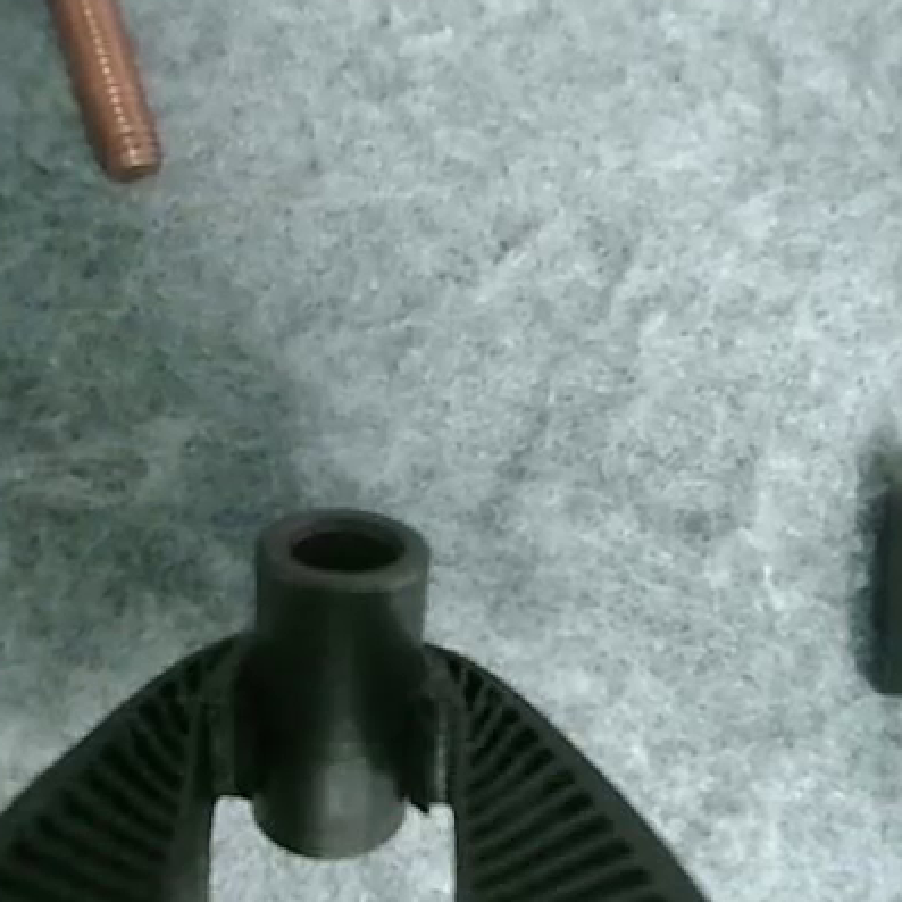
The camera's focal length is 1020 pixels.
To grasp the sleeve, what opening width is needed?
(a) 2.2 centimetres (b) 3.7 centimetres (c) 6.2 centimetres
(a)
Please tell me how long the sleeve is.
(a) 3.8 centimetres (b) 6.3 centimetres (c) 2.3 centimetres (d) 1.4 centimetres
(a)
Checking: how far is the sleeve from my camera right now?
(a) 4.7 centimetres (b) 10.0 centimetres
(b)
